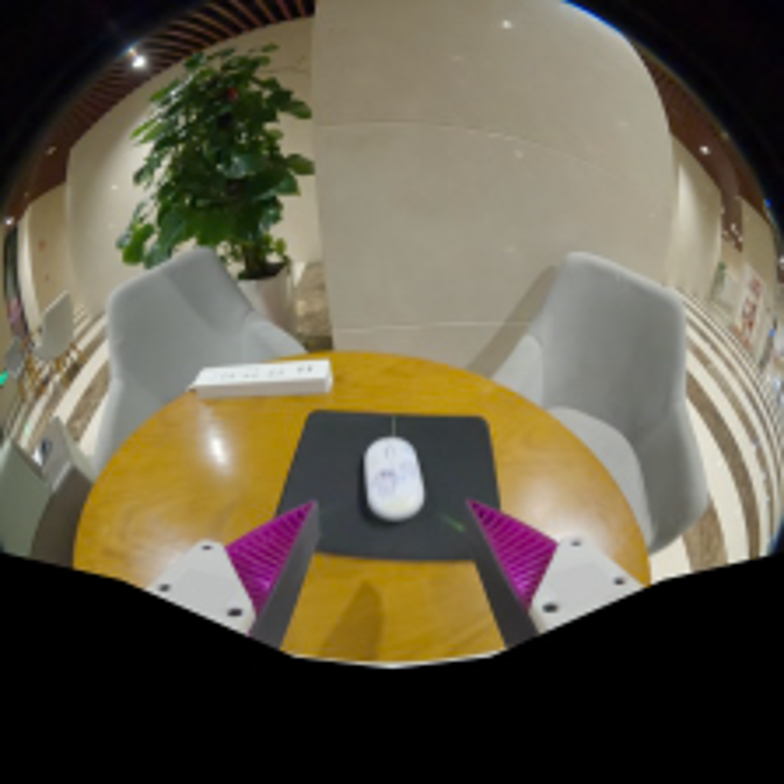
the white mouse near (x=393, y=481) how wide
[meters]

about 0.055 m

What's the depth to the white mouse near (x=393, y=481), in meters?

about 0.306 m

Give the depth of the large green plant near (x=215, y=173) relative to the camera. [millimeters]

about 837 mm

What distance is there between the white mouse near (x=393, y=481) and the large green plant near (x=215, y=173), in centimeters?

about 133.5 cm

